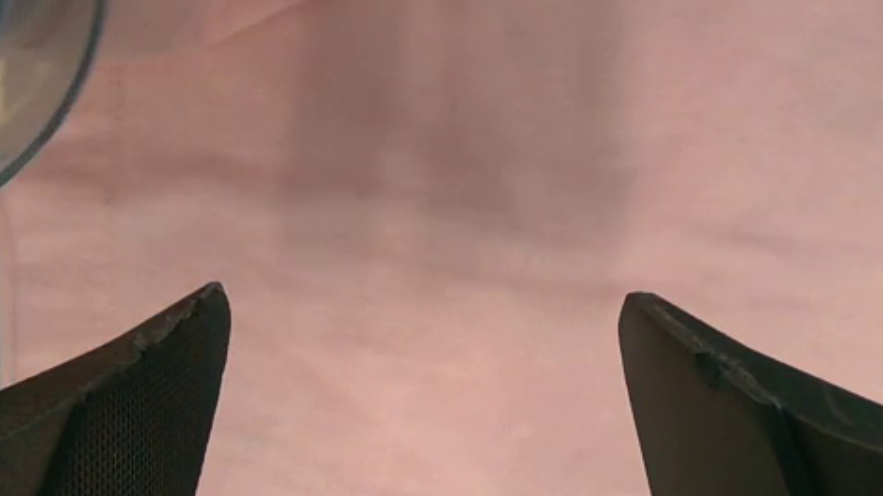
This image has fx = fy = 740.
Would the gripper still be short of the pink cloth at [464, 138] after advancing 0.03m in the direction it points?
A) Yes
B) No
A)
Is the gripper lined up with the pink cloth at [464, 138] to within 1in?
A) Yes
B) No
A)
